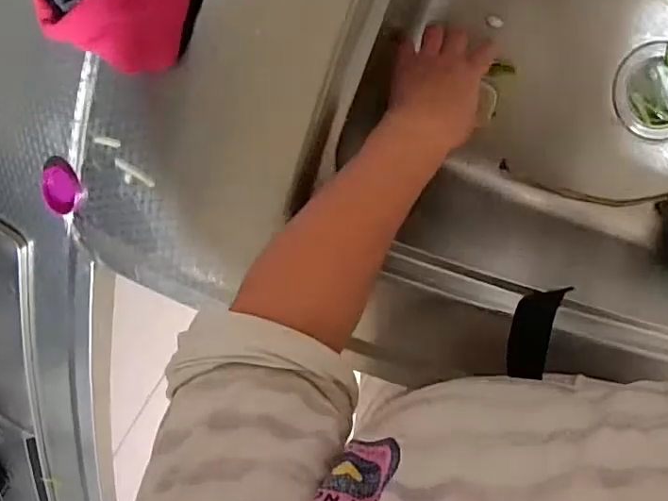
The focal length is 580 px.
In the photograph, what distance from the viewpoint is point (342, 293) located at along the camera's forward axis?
351 millimetres

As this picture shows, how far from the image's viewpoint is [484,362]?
1.517ft

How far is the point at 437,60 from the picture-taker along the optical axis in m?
0.452

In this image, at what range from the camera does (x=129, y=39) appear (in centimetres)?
37.8

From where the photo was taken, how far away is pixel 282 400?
295 mm

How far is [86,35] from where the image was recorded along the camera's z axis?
370 mm

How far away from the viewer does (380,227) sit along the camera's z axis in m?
0.380
